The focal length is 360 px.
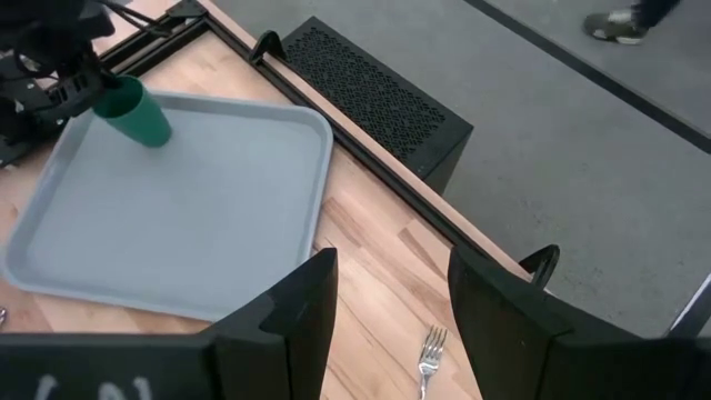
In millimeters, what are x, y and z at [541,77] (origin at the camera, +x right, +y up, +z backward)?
(897, 606, -1752)

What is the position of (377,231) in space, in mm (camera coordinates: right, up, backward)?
(29, -47, -551)

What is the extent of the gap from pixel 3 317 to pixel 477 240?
692 mm

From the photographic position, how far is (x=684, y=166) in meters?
1.55

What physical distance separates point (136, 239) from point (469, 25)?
75.51 inches

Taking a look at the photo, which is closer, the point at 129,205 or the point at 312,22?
the point at 129,205

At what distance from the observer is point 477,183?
1.53m

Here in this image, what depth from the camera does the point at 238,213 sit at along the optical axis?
1.851ft

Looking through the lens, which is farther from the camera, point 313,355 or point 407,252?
point 407,252

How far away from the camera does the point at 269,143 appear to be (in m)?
0.61

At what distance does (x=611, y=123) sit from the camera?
1.64 meters

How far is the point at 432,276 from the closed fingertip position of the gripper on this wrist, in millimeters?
435

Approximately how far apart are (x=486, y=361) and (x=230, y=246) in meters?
0.52

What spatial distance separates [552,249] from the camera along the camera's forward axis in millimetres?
498

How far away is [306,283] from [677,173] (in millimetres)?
2014

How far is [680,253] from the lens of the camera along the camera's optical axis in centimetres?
139.8

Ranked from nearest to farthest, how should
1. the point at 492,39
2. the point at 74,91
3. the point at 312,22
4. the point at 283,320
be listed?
1. the point at 283,320
2. the point at 74,91
3. the point at 312,22
4. the point at 492,39

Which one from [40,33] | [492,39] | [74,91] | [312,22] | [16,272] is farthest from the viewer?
[492,39]

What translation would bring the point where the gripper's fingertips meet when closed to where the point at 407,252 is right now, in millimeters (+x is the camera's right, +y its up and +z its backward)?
(62, -59, -428)

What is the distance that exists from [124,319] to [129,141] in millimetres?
300

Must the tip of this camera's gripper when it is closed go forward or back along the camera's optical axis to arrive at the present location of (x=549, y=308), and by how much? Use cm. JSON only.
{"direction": "back", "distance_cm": 4.2}

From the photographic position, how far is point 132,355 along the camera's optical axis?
36 mm

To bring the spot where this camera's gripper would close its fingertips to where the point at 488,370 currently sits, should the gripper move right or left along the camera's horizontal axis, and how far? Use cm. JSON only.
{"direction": "right", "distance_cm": 1.9}

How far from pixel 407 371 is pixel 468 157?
125.4cm

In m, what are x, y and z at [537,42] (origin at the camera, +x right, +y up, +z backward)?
(0.917, 0.812, -1.834)

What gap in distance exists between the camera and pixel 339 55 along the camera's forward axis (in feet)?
3.44

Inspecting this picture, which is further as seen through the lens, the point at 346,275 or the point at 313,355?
the point at 346,275
